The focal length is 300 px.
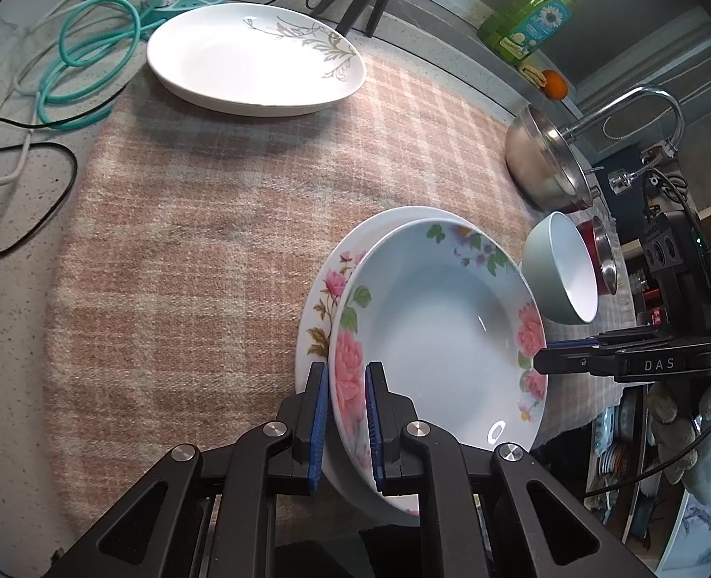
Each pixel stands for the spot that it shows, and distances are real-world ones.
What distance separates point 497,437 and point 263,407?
157 mm

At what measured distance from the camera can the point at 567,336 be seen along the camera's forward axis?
29.9cm

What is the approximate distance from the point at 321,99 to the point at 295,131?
0.048 m

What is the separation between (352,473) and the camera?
11.7 cm

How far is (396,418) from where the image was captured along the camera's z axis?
0.085m

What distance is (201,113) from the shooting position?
16.1cm

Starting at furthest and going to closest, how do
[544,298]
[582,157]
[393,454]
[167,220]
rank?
[582,157]
[544,298]
[167,220]
[393,454]

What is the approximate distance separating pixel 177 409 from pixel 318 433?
9.0 cm

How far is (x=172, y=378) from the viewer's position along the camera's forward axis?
0.410 ft

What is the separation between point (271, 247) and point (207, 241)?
0.121ft

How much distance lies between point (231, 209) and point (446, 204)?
17.1 cm

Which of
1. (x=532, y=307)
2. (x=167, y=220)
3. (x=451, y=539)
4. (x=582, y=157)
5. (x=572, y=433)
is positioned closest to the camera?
(x=451, y=539)

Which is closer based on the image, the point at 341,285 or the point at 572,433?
the point at 341,285

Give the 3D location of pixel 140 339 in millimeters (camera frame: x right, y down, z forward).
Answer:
(-107, 25, 122)

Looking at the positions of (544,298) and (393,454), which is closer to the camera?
(393,454)

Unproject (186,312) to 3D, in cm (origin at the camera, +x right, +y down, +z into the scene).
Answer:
(-8.6, 1.2, 13.7)

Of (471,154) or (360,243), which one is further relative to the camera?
(471,154)

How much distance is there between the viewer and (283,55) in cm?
21.2

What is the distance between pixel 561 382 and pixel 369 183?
298 millimetres

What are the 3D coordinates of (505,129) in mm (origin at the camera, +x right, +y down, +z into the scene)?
(224, -237, 365)

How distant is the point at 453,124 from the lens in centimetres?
28.9

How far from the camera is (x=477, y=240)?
18.8 cm

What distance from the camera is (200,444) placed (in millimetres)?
123
